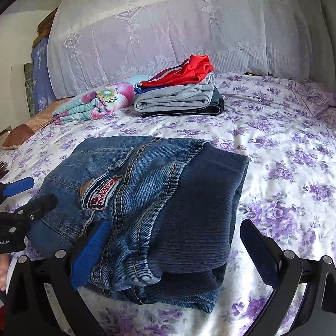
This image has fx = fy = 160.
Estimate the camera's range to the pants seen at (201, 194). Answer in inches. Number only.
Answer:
3.7
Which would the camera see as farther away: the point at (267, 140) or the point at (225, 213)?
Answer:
point at (267, 140)
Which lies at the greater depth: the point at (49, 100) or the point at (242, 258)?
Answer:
point at (49, 100)
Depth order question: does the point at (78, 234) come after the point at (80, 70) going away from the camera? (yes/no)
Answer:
no
